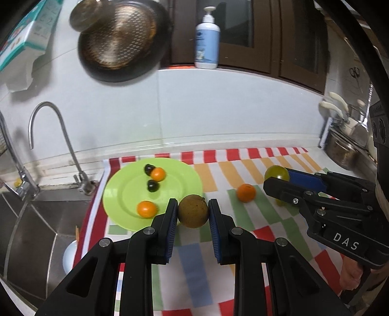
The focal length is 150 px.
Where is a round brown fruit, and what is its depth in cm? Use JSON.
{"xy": [193, 211], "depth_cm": 10.8}
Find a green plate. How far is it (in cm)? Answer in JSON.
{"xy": [121, 192], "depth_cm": 30.8}
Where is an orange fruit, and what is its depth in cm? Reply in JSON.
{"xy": [246, 192], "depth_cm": 29.0}
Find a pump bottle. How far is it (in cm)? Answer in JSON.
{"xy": [206, 41], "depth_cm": 27.1}
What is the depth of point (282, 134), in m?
0.476
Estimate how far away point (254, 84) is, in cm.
35.3
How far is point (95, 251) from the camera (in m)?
0.057
